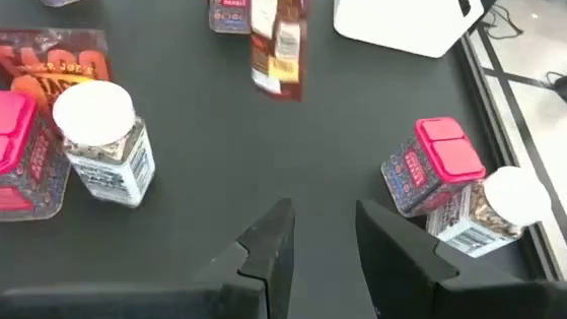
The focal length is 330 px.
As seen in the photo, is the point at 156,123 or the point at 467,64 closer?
the point at 156,123

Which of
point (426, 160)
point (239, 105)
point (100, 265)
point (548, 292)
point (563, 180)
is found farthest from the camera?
point (563, 180)

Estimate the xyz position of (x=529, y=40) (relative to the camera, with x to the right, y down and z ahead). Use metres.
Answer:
(1.835, -0.887, 2.373)

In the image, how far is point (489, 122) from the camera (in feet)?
1.37

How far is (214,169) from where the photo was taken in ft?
1.06

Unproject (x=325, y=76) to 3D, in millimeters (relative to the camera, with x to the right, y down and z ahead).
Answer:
(54, -108, 427)

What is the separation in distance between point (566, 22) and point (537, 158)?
5.892 feet

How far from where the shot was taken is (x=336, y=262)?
0.29 metres

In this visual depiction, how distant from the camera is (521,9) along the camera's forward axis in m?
2.62

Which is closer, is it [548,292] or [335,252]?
[548,292]

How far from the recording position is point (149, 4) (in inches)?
17.31

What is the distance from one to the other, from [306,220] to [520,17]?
10.306 feet

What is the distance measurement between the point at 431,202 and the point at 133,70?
0.34 meters

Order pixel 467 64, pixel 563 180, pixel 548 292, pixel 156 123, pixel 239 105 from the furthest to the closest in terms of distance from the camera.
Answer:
1. pixel 563 180
2. pixel 467 64
3. pixel 239 105
4. pixel 156 123
5. pixel 548 292

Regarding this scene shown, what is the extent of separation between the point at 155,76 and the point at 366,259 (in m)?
0.35

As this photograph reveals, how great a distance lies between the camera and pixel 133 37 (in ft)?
1.32

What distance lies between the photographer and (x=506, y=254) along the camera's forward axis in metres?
0.33

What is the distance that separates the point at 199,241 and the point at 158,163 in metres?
0.09

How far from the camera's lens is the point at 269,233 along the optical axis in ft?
0.26

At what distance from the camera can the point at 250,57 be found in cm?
42.0

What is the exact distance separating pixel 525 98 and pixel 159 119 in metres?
2.31

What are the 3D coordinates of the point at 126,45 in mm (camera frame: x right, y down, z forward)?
(-186, -135, 392)

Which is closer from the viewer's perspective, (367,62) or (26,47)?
(26,47)
